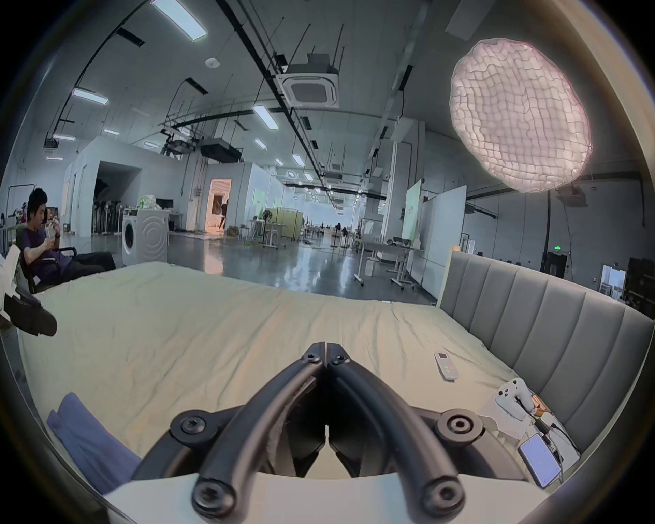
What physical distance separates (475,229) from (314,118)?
801.9 cm

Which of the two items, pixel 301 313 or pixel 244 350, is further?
pixel 301 313

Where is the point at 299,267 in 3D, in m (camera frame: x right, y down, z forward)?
(-0.569, 0.112, 3.842)

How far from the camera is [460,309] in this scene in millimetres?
802

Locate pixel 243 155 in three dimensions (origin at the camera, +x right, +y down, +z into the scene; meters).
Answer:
(-3.466, -4.387, 6.665)

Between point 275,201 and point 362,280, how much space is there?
18.677 ft

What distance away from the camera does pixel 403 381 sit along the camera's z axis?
0.43 m

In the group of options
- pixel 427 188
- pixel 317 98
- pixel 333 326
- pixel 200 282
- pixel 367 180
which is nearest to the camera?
pixel 333 326

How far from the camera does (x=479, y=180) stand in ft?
19.75

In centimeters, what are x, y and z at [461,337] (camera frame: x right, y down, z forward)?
(56.7, 31.9, 65.7)

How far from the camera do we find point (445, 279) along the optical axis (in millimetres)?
1006

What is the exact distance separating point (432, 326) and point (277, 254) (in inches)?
173.27

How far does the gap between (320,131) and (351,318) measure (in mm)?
7661

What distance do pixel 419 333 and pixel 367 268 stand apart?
3141mm

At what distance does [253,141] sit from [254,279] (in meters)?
6.55

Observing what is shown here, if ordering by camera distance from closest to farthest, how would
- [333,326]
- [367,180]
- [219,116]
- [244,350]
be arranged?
1. [244,350]
2. [333,326]
3. [219,116]
4. [367,180]

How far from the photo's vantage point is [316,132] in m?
6.47

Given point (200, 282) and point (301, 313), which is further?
point (200, 282)

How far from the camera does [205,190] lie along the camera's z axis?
6421 mm

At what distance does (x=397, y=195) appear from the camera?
5.56 metres

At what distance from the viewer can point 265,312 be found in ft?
2.39

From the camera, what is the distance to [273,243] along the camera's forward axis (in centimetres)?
593.9
